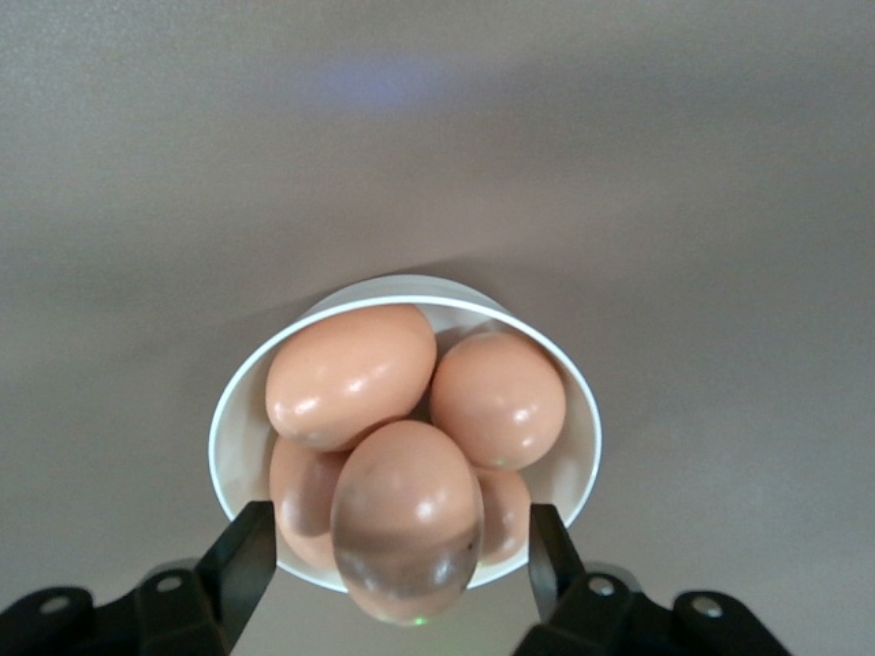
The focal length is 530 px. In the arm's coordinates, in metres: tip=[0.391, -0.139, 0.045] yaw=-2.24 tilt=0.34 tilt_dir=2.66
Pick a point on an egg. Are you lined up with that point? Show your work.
Egg: at (408, 514)
Where the gripper would land: (406, 522)
Error right in the picture: about 0.001 m
Error up in the picture: about 0.023 m
Picture right, in the arm's axes = (cos(yaw), sin(yaw)) = (cos(-2.24), sin(-2.24)) = (-0.620, -0.784)
Picture up, in the arm's axes = (-sin(yaw), cos(yaw)) = (0.784, -0.620)
Move = error right * picture right + error up * picture up = 0.001 * (-0.620, -0.784) + 0.023 * (0.784, -0.620) = (0.017, -0.015) m
Target = tip + move = (0.391, -0.139) + (0.017, -0.015) = (0.408, -0.154) m
Length of the move = sqrt(0.017^2 + (-0.015)^2) = 0.023 m
Lined up (within 0.02 m)? 0.023 >= 0.02, so no
